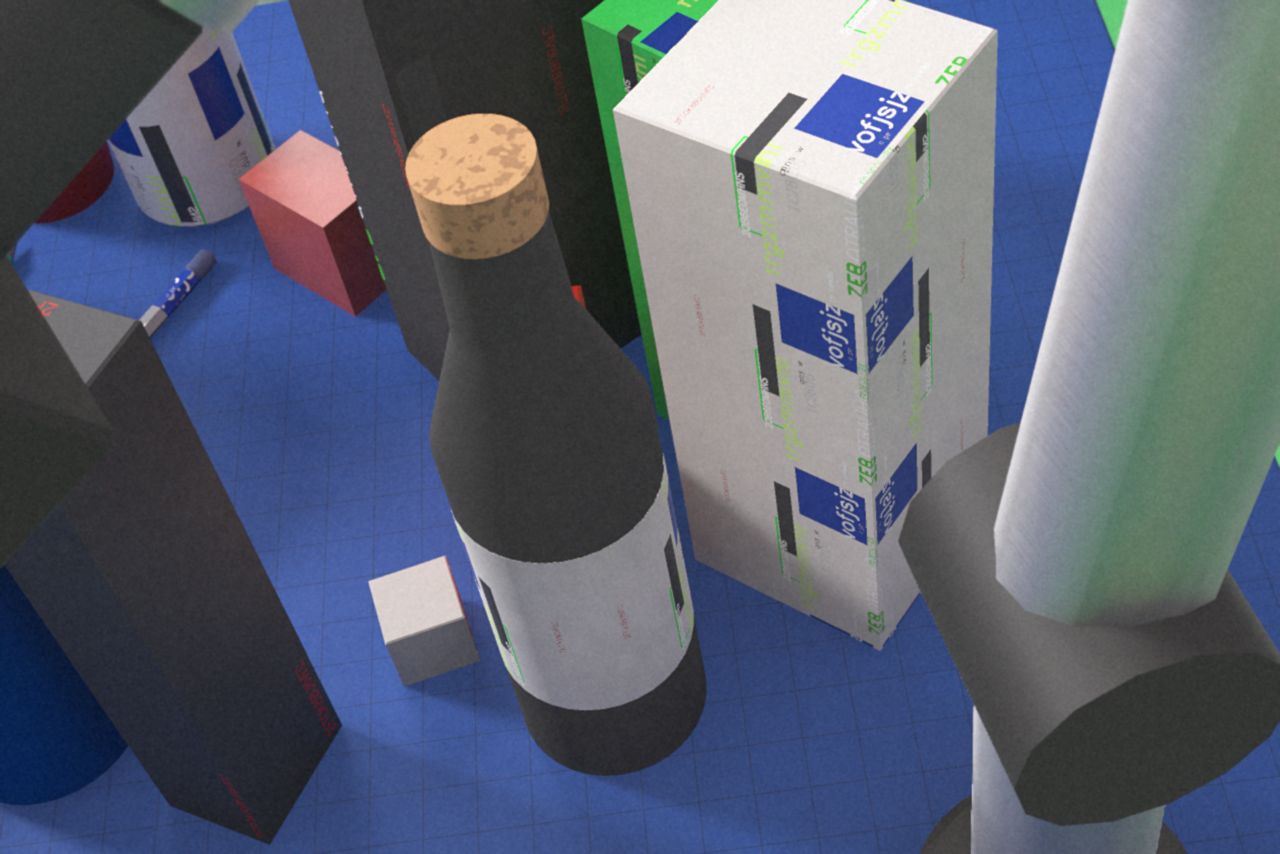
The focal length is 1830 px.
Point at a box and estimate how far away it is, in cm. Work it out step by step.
Location: (173, 599)
Edges: (43, 620), (240, 522)
Size in pixels = √((240 − 43)² + (620 − 522)²) = 220 px
Actual size ≈ 5.8 cm
Depth = focal length × actual size ÷ size in pixels = 1830 × 5.8 ÷ 220 = 48.2 cm
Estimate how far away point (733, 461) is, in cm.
55.6
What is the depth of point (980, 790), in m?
0.432
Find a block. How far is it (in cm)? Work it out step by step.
Location: (314, 222)
Edges: (281, 145), (348, 312)
Size in pixels = √((348 − 281)² + (312 − 145)²) = 180 px
Actual size ≈ 6.9 cm
Depth = focal length × actual size ÷ size in pixels = 1830 × 6.9 ÷ 180 = 70.2 cm
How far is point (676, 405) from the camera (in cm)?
55.3
